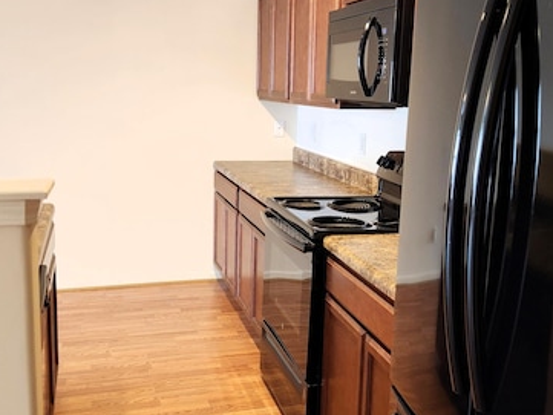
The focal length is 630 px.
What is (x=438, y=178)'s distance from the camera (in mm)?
1223

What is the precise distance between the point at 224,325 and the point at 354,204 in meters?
1.37

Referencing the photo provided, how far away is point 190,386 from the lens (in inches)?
122

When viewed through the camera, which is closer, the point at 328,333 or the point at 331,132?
the point at 328,333

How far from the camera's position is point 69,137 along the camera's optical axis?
432cm

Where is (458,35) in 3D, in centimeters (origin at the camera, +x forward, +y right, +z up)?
(116, 34, 32)

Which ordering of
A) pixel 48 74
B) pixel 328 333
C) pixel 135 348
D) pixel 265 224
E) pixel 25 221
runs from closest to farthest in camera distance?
pixel 25 221 < pixel 328 333 < pixel 265 224 < pixel 135 348 < pixel 48 74

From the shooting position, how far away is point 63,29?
4.19 metres

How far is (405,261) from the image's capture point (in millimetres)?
1411

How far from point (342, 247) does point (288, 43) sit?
200 centimetres

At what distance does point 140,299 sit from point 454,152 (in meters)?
3.62

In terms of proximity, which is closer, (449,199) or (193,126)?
(449,199)

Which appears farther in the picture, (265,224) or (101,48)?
(101,48)

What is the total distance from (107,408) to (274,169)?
6.39 ft

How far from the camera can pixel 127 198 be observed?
14.8 feet

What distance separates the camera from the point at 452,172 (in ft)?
3.41

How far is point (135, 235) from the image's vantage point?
459 centimetres

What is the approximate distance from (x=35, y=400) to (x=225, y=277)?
2.97 metres

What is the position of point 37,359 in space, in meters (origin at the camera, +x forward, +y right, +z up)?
(1.41, -0.53, -0.33)

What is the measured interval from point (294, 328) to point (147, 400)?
90cm

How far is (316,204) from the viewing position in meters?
2.97

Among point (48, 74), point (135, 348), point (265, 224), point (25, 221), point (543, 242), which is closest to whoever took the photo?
point (543, 242)

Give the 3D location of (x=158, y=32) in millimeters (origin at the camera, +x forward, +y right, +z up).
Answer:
(4368, -809, 1199)
